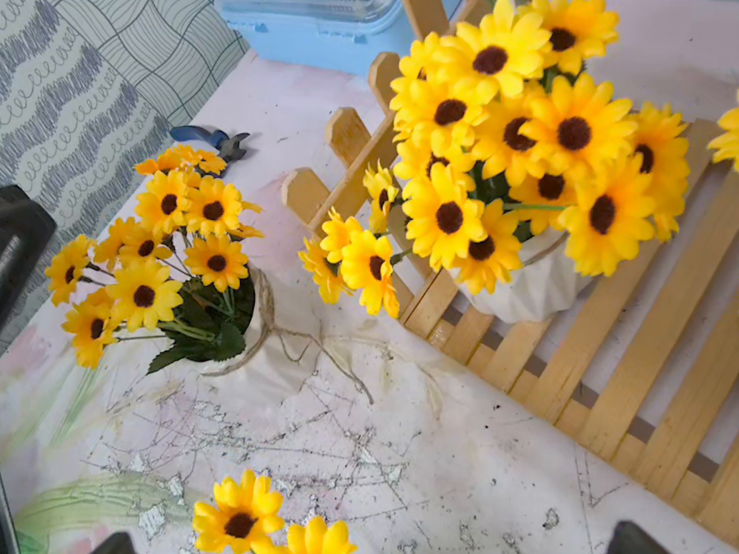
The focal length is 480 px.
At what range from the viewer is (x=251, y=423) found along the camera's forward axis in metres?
0.392

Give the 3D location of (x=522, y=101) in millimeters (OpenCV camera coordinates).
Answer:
(57, -61, 180)

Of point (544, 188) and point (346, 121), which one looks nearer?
point (544, 188)

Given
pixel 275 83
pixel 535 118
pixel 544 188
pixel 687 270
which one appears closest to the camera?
pixel 535 118

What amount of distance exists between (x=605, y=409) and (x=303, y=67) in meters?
0.474

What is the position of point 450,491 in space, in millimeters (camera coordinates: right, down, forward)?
(52, 127, 304)

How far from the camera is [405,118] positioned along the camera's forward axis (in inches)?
7.55

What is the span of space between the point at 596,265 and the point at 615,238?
1.1 cm

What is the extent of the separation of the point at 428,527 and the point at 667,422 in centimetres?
15.0

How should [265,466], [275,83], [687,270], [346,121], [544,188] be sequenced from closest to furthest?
[544,188], [346,121], [687,270], [265,466], [275,83]

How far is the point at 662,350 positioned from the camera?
0.878 ft

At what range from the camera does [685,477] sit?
24.2cm

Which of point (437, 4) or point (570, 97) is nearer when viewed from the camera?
point (570, 97)

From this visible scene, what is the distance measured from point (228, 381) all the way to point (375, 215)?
17.4 cm

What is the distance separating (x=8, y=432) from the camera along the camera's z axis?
0.524 m

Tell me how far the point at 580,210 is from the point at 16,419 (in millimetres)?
619

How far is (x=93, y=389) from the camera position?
0.494 m

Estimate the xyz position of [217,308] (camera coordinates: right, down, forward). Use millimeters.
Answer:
(-105, 20, 330)

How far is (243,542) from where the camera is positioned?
0.175 m

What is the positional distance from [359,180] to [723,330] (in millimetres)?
210

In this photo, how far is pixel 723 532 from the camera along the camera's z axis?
8.90 inches

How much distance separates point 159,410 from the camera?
44.1 cm

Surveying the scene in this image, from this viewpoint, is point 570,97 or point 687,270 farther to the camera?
point 687,270
